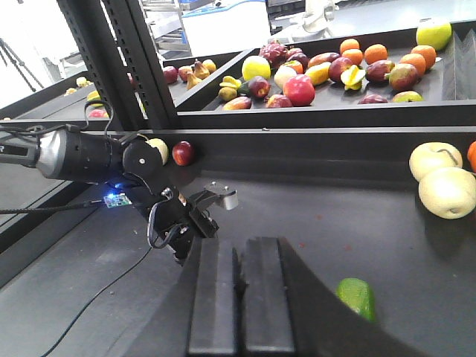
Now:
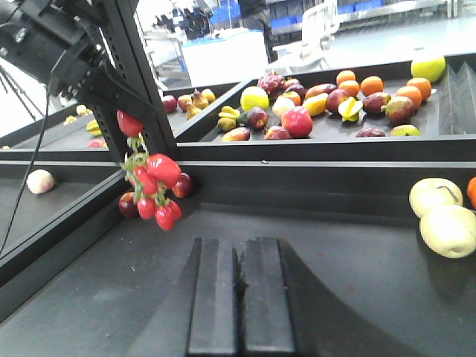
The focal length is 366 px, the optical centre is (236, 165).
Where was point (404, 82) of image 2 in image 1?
[409, 50]
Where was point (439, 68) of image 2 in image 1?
[444, 36]
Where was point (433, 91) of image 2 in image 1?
[437, 59]
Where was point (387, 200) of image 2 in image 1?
[387, 165]
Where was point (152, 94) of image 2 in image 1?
[151, 61]
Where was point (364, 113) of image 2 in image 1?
[367, 81]
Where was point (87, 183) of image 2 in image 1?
hidden
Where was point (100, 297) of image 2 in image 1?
[103, 258]
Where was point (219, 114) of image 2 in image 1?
[220, 84]
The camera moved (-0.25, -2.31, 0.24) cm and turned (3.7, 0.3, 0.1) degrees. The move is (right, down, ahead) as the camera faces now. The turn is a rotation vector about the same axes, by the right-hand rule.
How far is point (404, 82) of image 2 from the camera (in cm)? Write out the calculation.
Same point in image 1: (409, 50)
Lens distortion: small
With the camera's turn undone = (409, 50) rotated by (-3.7, -0.3, -0.1) degrees = (403, 75)
Disparity in y = 75 - 82 = -7 px, too small to triangulate
Depth by eye: about 135.0 cm
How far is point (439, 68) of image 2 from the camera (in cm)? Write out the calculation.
Same point in image 1: (444, 36)
Lens distortion: small
With the camera's turn undone = (444, 36) rotated by (-3.7, -0.3, -0.1) degrees = (437, 62)
Disparity in y = 62 - 68 = -6 px, too small to triangulate
Depth by eye: about 126.8 cm
